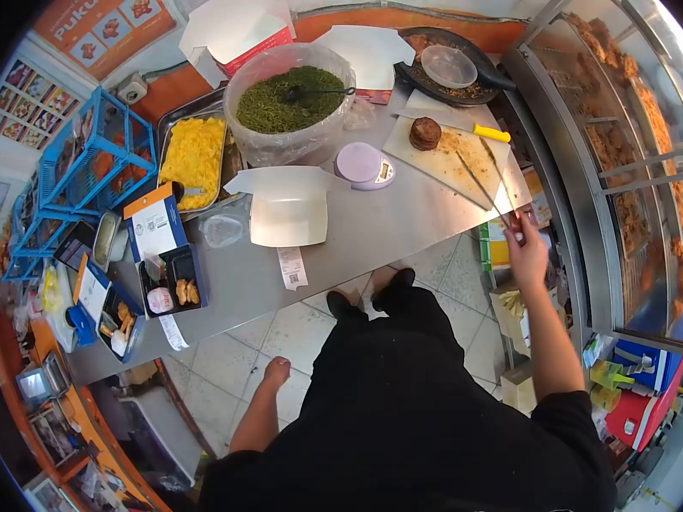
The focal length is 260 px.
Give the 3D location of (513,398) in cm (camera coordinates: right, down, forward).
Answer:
(100.2, 83.4, 112.2)

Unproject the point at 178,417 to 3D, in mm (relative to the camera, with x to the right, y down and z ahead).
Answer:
(-1209, 1144, 1358)

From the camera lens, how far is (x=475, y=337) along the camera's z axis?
5.082 feet

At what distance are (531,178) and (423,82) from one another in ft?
3.682

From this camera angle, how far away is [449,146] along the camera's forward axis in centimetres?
64.9

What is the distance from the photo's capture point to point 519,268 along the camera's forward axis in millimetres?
423

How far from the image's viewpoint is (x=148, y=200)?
56.9cm

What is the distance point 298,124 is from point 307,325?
48.13 inches

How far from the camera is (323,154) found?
2.118 feet

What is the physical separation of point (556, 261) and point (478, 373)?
0.940m

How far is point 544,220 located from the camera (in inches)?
50.69

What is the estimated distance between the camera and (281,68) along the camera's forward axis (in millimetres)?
502

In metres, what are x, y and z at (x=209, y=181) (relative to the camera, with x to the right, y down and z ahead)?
(-0.347, -0.196, 0.607)

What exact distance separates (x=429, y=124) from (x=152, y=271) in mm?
867

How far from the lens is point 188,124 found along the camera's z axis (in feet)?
1.913

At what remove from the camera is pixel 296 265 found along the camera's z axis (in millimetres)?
639

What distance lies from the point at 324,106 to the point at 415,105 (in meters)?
0.321

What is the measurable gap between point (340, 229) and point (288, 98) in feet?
1.144
